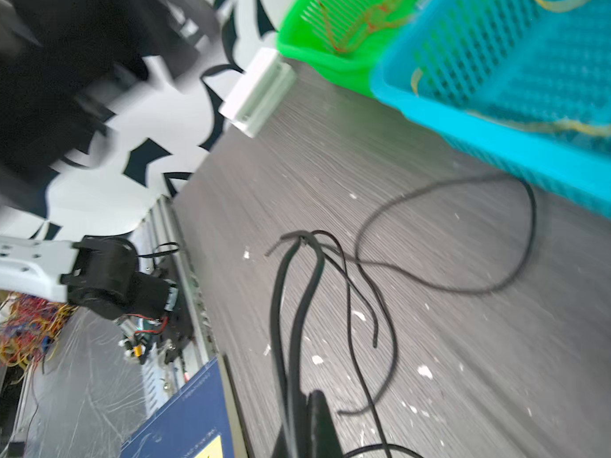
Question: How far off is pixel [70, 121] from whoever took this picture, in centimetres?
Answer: About 16.1 centimetres.

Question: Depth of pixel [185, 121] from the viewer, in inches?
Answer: Somewhere near 25.9 inches.

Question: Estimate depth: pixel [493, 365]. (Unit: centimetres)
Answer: Looks like 21.0 centimetres.

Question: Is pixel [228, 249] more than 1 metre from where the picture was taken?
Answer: No.

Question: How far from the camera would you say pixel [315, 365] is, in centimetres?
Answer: Approximately 29.6 centimetres.

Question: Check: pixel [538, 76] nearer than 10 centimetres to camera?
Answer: No.

